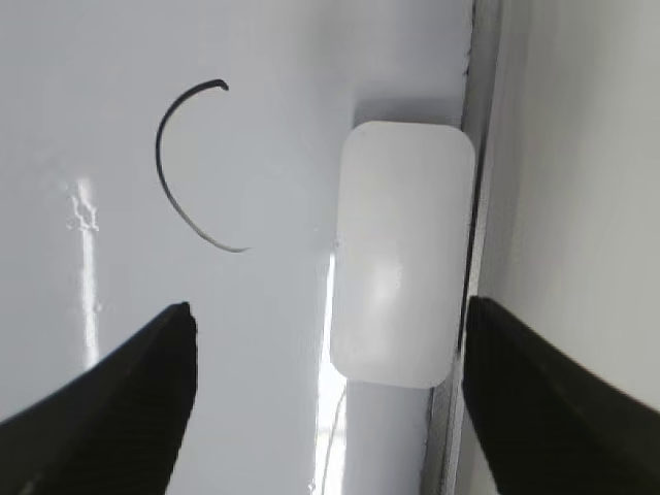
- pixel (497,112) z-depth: 257mm
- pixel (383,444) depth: 298mm
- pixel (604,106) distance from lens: 251mm
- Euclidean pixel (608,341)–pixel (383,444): 138mm
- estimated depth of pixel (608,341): 276mm
